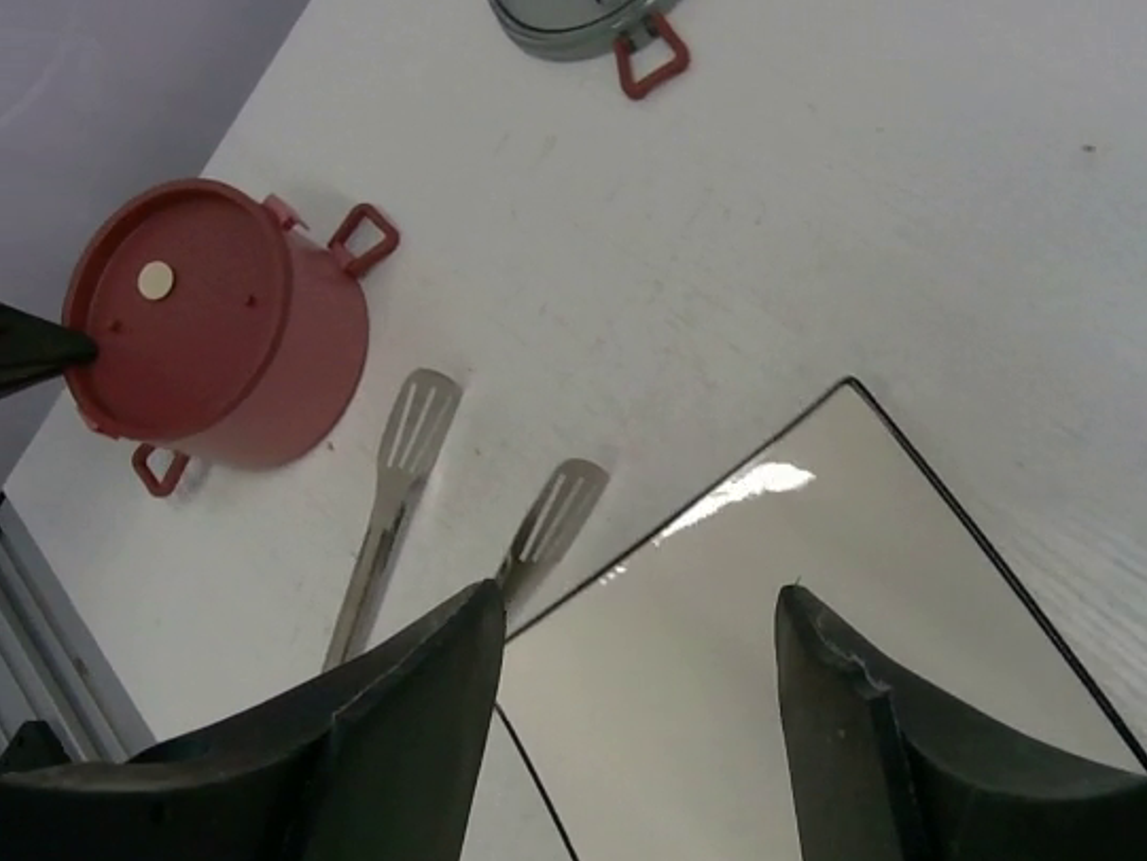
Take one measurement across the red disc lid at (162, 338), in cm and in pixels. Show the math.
True span ~ 14.2 cm
Opposite edges: (121, 435), (227, 187)
Span in pixels = sqrt((227 - 121)**2 + (435 - 187)**2) = 270 px
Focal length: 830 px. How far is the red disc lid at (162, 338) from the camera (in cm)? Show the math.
Depth = focal length * true span / span in pixels = 830 * 14.2 / 270 = 43.7 cm
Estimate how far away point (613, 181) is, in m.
0.43
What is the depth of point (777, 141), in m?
0.40
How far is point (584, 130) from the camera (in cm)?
44.4
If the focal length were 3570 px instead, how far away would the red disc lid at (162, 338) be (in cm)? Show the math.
Depth = focal length * true span / span in pixels = 3570 * 14.2 / 270 = 187.8 cm
